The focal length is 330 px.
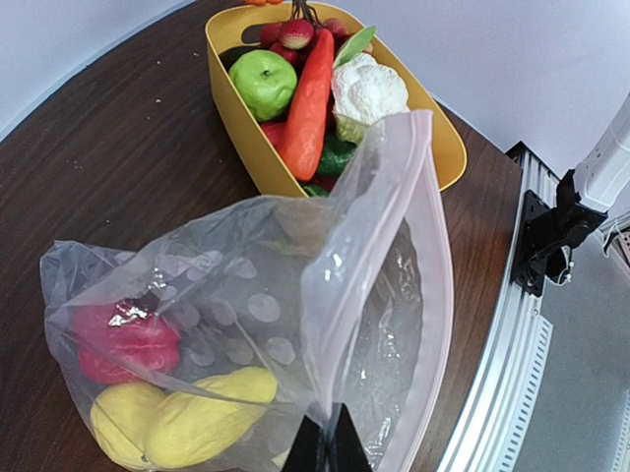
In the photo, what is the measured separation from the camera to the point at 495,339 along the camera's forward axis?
0.39 meters

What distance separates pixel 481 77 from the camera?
50.1 cm

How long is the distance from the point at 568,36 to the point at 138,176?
0.67 m

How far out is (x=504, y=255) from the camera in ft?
1.49

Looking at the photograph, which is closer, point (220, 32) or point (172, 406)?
point (172, 406)

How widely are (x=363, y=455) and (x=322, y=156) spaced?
12.27 inches

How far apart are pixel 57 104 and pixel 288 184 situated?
0.38 metres

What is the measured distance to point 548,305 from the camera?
1.461 feet

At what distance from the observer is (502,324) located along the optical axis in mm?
406

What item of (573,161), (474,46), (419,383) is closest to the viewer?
(419,383)

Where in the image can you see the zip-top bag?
[246, 314]

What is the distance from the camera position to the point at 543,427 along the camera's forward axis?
36.5 centimetres

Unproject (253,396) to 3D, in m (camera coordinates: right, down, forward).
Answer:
(-0.050, 0.109, 0.219)

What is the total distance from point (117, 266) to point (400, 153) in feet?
0.97

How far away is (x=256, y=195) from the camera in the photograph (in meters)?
0.37

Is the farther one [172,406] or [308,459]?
[172,406]

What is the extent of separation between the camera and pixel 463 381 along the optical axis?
0.36 m

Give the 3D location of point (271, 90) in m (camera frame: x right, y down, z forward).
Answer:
(-0.050, -0.150, 0.294)
